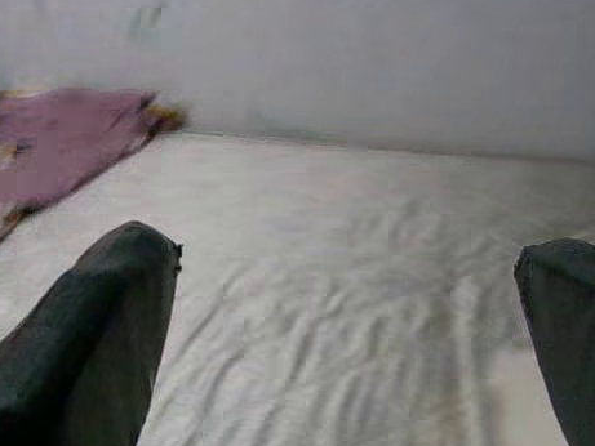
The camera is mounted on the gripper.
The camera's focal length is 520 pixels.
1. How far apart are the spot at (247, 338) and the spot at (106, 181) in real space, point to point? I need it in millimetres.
Approximately 609 mm
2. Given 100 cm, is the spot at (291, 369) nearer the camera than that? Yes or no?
Yes
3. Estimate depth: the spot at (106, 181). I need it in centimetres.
Approximately 111.2 cm
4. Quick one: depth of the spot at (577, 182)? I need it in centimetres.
Approximately 99.5 cm
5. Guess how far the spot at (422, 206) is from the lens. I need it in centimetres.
Approximately 94.7 cm
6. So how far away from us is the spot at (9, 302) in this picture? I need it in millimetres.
Approximately 748 mm
